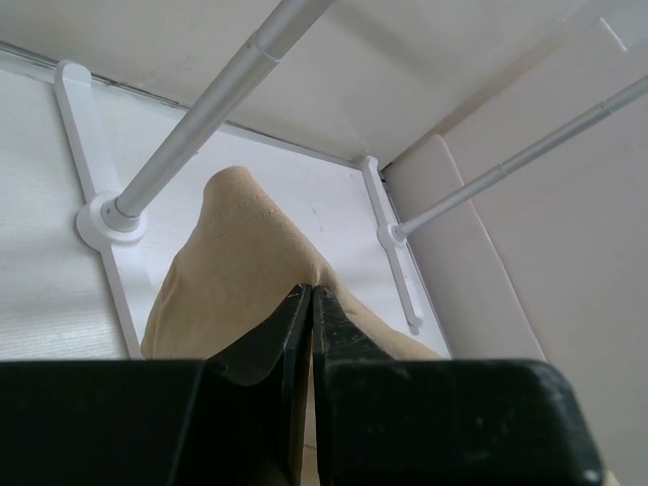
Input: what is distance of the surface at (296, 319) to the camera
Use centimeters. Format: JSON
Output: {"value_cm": 10.7}
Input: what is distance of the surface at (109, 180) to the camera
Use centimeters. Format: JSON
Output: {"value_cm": 39.6}
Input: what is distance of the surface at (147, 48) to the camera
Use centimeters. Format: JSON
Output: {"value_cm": 46.3}
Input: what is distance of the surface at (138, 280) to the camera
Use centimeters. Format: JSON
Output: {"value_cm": 37.2}
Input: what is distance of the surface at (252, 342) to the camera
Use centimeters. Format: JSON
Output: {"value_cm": 9.0}
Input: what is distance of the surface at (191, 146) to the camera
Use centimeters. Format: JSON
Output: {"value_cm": 30.2}
